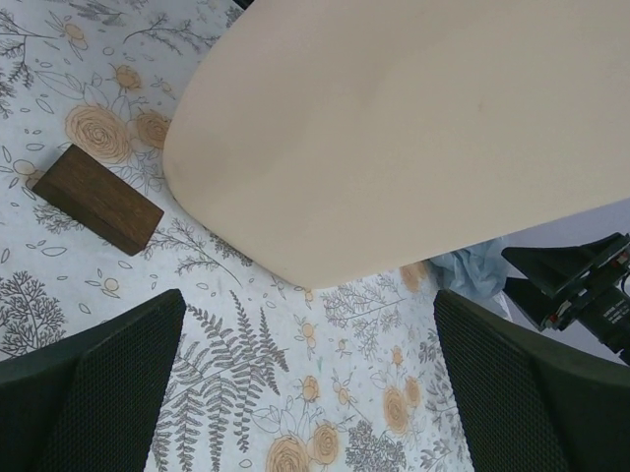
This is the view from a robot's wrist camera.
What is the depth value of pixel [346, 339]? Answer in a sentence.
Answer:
Pixel [346, 339] is at a depth of 36.6cm.
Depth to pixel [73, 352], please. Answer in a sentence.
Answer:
The camera sees pixel [73, 352] at a depth of 8.8cm.
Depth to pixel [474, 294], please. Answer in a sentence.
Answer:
The depth of pixel [474, 294] is 54.2cm.
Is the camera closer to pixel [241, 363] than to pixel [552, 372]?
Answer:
no
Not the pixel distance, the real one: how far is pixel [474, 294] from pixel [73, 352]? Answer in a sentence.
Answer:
Going straight from pixel [474, 294] to pixel [73, 352] covers 52.4cm.
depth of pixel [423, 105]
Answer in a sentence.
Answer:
Pixel [423, 105] is at a depth of 18.3cm.
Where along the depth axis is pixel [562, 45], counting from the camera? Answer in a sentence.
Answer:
The depth of pixel [562, 45] is 15.3cm.
